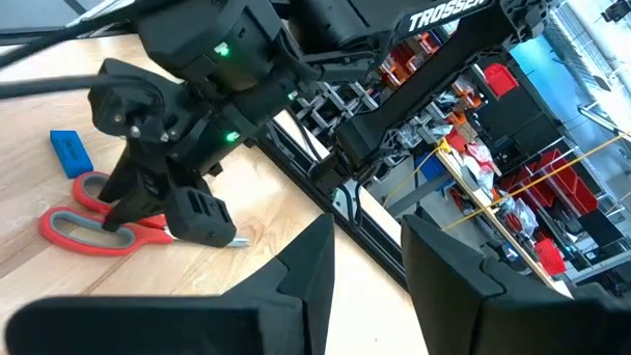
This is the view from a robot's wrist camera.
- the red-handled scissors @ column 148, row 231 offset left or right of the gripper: 186 mm left
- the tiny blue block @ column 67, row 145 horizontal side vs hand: left
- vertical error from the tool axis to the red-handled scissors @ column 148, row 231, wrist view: 110 mm down
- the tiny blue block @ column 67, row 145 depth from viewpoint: 303 mm
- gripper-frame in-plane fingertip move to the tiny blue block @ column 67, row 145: 255 mm left and 30 mm down
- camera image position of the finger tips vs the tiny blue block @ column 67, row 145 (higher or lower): lower
